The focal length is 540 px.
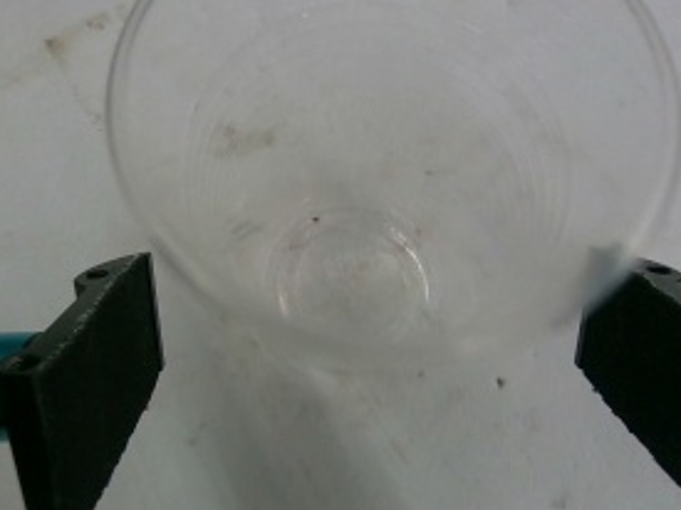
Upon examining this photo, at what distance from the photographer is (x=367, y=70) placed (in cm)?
18.1

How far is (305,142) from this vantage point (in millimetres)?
170

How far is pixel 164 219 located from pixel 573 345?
0.12m

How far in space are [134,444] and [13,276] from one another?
0.06 m

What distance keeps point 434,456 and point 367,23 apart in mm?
142

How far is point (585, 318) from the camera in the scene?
10.0 cm

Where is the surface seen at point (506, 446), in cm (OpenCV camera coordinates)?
(4.3, 5.0, 14.3)

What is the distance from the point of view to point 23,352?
64mm

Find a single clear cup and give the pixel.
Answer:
[394, 172]

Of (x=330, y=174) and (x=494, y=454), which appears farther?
(x=330, y=174)

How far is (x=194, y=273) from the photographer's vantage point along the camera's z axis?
0.15 m

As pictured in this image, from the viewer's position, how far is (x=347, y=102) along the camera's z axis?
0.18 metres

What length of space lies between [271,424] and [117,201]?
0.08 meters

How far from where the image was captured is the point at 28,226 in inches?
6.18

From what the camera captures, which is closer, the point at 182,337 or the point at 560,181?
the point at 182,337

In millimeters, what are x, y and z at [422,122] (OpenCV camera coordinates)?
(26, -43, 175)

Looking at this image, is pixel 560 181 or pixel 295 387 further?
pixel 560 181

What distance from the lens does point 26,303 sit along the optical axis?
149 mm
